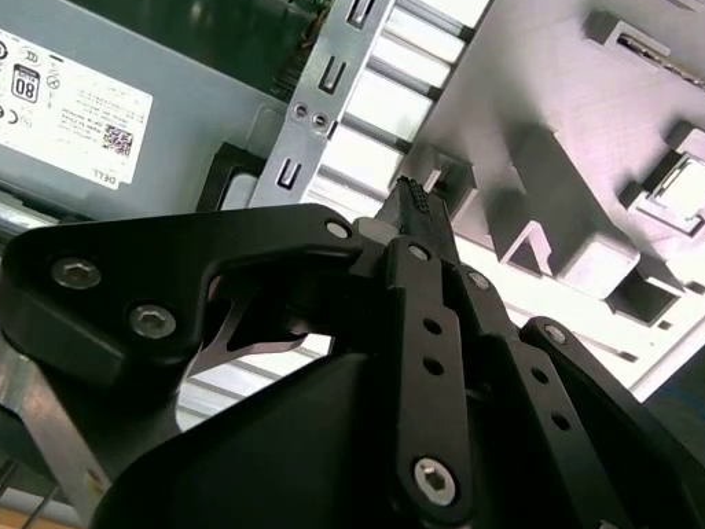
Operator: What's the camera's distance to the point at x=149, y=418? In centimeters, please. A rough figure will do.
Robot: 8 centimeters
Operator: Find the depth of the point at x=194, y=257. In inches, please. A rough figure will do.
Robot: 4 inches
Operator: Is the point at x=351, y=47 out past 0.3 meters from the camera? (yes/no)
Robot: No
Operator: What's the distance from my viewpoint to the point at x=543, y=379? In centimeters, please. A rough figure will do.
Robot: 10 centimeters
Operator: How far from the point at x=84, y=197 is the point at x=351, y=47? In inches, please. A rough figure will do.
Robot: 5 inches
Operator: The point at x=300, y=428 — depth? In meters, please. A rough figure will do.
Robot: 0.07 meters
